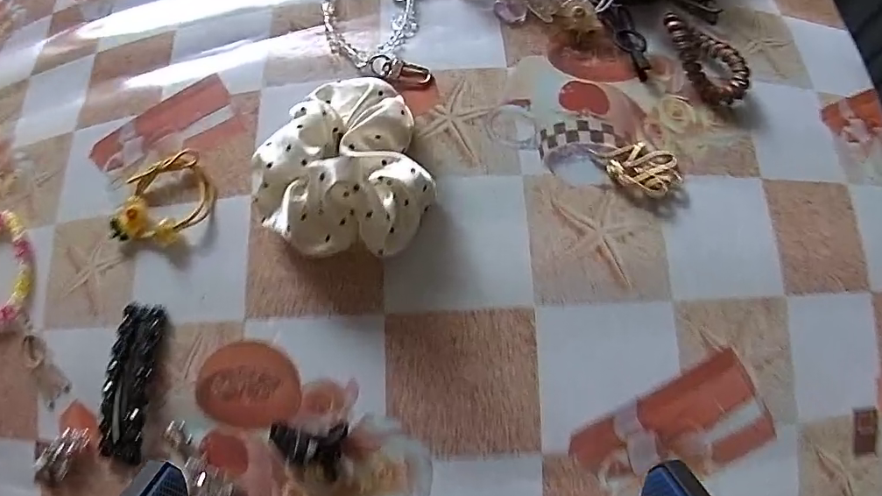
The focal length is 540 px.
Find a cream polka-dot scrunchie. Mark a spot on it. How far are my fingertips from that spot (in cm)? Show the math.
Where the fingertips would meet: pixel (416, 462), depth ≈ 12.9 cm
Cream polka-dot scrunchie: pixel (336, 180), depth ≈ 19.8 cm
Ahead = object depth - fingertip depth = 19.8 - 12.9 = 6.9 cm
Right of the fingertips ≈ -3.0 cm
Down from the fingertips ≈ -8.7 cm
Total distance = √(ahead² + right² + down²) = √(6.9² + (-3.0)² + (-8.7)²) = 11.5 cm
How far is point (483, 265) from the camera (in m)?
0.24
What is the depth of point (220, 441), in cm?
23.3
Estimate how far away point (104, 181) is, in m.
0.27
